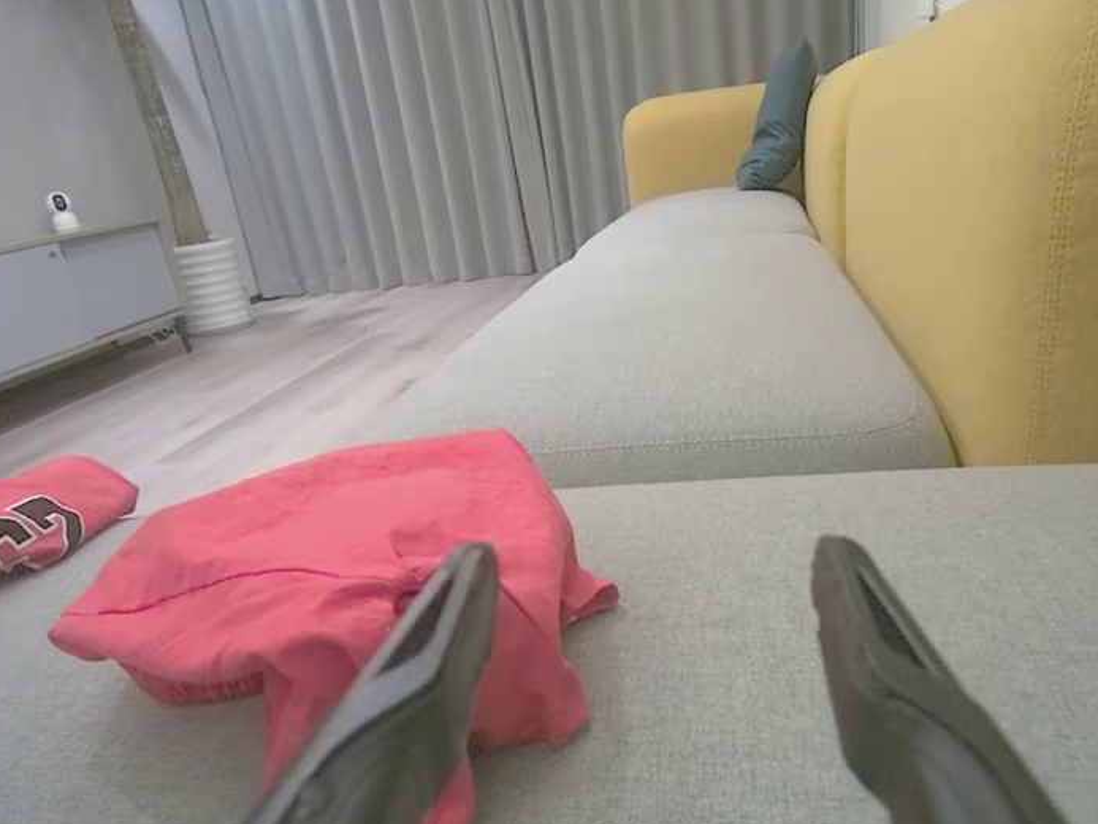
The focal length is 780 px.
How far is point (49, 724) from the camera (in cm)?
31.3
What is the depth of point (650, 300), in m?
1.002
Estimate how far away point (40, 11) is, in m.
2.775
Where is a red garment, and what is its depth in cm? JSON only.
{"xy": [244, 601], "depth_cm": 22.9}
